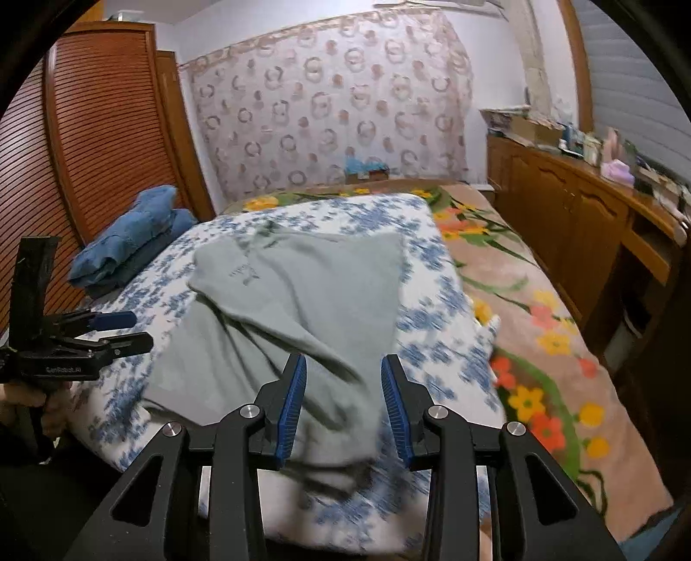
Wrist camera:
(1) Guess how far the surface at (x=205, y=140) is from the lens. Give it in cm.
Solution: It's about 183.8 cm away.
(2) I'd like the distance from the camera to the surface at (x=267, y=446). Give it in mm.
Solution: The surface at (x=267, y=446) sits about 67 mm away.
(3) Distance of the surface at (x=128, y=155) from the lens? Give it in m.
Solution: It's 0.767 m away.
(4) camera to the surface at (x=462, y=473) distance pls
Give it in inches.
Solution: 2.0 in from the camera.
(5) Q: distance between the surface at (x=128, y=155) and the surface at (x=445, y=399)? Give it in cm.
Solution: Approximately 133.7 cm.
